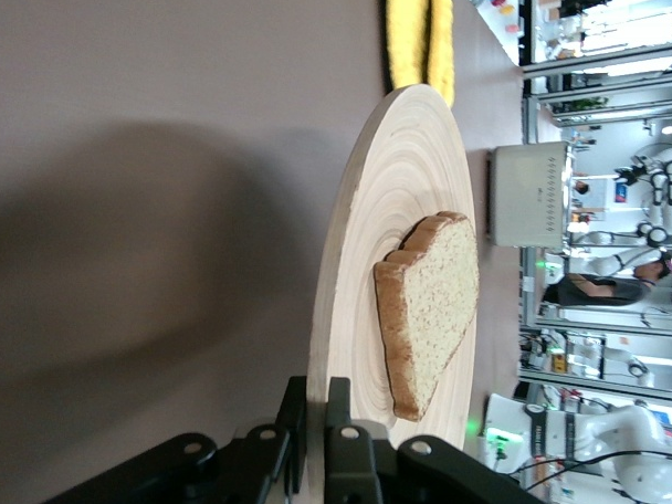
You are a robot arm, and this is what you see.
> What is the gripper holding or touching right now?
The gripper has its jaws around the edge of a round wooden board.
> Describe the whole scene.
The picture is turned on its side and shows a robot gripper at a plain table, with a slice of bread on a round, light wooden plate. A striped cloth and a pale box-shaped appliance are also on the table. In the background there is a lab-like room with white robot arms, metal frames and a person in dark clothes.
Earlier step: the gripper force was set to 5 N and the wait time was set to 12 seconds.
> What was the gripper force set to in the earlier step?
The gripper force was set to 5 N.
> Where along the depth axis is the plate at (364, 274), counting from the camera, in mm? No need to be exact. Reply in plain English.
I'd say 236 mm.
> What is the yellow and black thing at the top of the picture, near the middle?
It looks like a piece of soft, fuzzy cloth with yellow and black stripes.
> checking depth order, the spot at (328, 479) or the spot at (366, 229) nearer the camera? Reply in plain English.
Closer: the spot at (328, 479)
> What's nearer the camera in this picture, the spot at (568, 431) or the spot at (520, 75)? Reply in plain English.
The spot at (568, 431) is closest.
